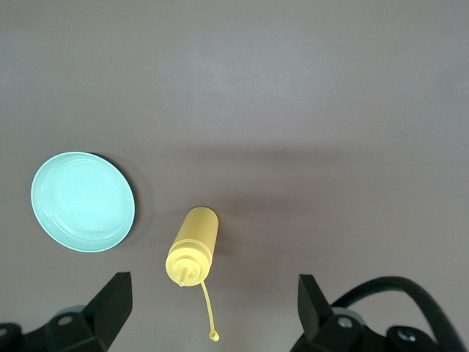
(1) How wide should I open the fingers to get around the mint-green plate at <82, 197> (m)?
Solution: 0.199 meters
